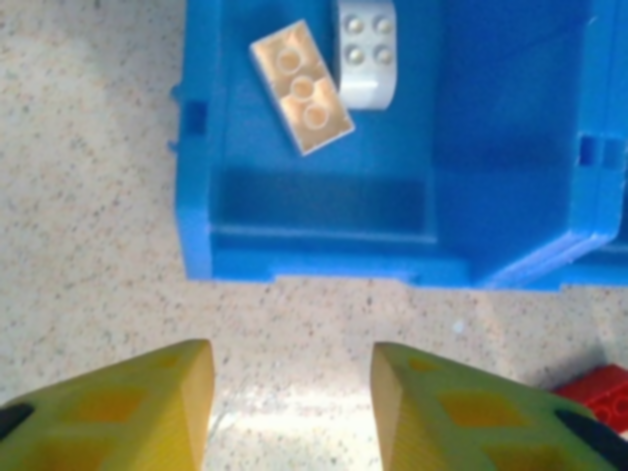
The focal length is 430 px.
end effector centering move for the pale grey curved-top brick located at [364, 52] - 3.8 centimetres to the right, 4.3 centimetres up.
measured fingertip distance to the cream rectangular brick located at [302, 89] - 16.6 centimetres.
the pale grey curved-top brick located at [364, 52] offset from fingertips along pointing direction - 17.7 centimetres.
